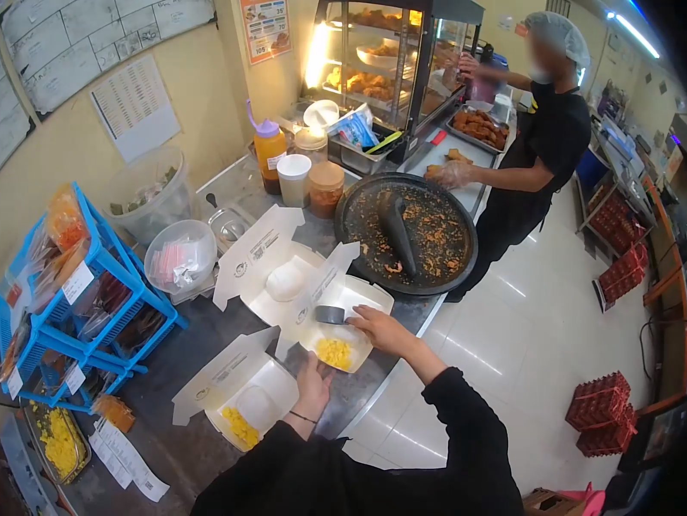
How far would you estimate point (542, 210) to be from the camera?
783mm

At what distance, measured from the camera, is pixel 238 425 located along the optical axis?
432mm

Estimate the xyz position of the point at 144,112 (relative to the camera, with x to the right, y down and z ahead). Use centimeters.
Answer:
(-53.7, -41.2, 49.7)

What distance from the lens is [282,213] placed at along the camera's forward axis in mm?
543

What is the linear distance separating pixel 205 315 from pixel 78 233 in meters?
0.35

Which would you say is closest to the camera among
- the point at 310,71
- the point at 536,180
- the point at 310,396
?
the point at 310,396

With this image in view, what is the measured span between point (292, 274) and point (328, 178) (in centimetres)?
25.4

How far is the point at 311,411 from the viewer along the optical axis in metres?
0.38

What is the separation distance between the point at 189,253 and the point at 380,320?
16.16 inches

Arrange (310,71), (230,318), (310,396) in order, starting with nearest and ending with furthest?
(310,396)
(230,318)
(310,71)

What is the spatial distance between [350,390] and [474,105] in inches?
58.01

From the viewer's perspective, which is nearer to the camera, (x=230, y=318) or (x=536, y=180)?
(x=230, y=318)

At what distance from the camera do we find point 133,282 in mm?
354

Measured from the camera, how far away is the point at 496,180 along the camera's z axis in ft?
2.25

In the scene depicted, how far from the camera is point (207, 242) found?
19.86 inches

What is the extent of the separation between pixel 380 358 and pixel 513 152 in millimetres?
788

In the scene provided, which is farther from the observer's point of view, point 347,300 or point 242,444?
point 347,300

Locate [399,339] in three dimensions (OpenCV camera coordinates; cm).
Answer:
(9.7, 13.7, 43.2)

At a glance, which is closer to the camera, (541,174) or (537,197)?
(541,174)

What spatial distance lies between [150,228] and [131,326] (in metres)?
0.26

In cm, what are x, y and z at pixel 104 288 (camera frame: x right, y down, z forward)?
(-45.6, 6.2, 35.4)

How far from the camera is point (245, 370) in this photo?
0.46 metres

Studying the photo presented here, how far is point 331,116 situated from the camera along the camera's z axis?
2.694 feet
